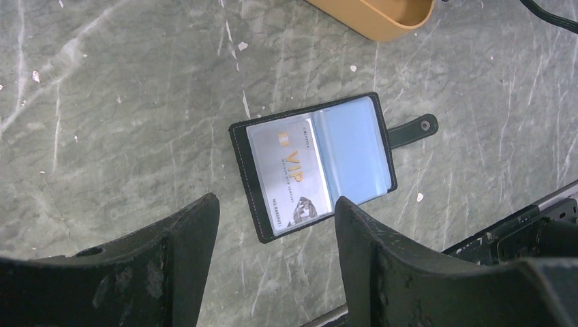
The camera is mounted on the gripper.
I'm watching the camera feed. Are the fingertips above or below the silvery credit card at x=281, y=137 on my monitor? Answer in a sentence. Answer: The fingertips appear below the silvery credit card at x=281, y=137 in the frame.
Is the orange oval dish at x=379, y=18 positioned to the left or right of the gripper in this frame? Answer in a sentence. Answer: To line up with the orange oval dish at x=379, y=18, the gripper must shift right.
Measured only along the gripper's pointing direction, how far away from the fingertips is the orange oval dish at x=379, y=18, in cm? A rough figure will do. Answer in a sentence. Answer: In the pointing direction, the distance still to close between the jaws and the orange oval dish at x=379, y=18 is 18 cm.
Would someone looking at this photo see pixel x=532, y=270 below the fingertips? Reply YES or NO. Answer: YES.
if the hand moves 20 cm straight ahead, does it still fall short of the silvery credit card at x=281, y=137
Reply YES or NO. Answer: NO
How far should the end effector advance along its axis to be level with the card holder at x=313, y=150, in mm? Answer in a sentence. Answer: The approach depth from the fingertips to the card holder at x=313, y=150 is about 97 mm.
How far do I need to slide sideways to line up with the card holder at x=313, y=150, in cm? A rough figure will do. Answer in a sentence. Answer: With respect to the gripper tips, the lateral displacement of the card holder at x=313, y=150 is 3 cm right.
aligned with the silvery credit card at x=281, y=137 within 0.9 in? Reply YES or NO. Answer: NO
